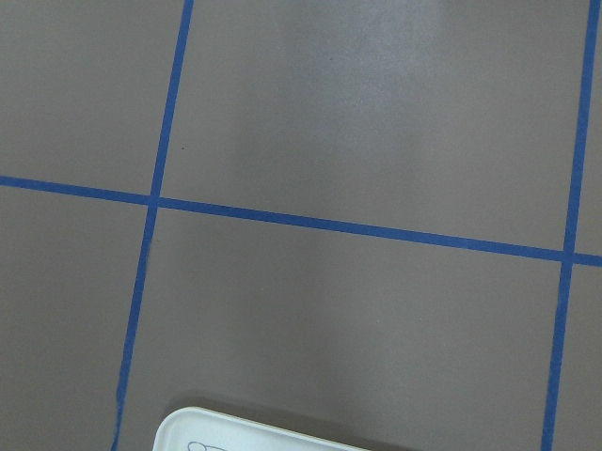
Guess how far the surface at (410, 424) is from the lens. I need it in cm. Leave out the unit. 40.5
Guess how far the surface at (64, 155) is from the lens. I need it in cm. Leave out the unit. 44.9
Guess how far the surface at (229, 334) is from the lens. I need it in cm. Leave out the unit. 42.3
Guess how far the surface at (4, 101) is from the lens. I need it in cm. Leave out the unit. 45.8
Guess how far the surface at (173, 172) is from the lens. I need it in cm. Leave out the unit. 43.9
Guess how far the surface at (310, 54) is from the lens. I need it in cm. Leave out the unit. 43.6
